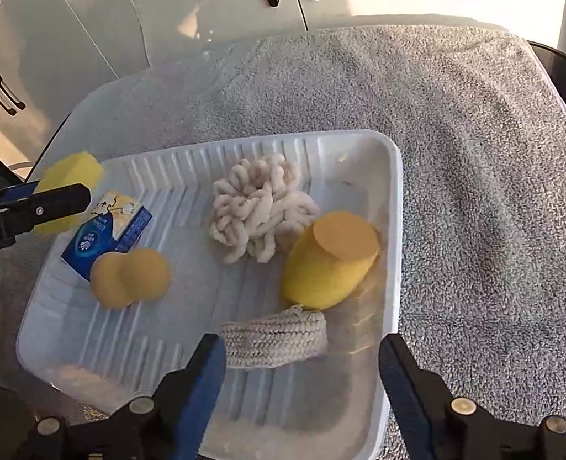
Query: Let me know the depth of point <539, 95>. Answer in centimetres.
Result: 22.0 centimetres
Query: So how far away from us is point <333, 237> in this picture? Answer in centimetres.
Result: 16.0 centimetres
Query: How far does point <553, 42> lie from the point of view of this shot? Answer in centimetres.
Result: 32.9 centimetres
